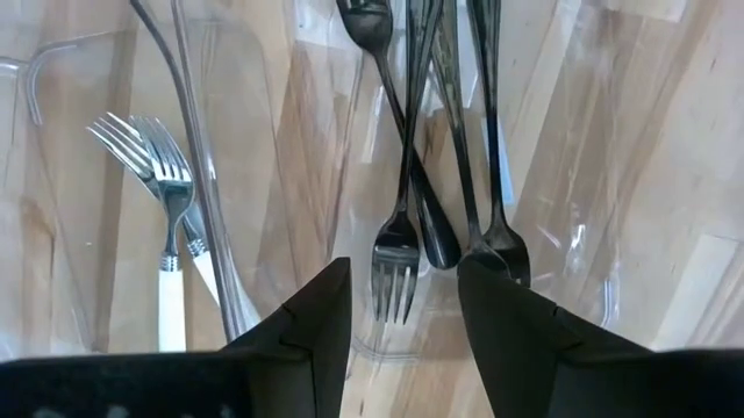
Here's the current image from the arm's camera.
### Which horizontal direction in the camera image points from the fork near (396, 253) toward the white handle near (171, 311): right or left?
Left.

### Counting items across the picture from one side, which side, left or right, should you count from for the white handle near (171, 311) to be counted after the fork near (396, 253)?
Right.

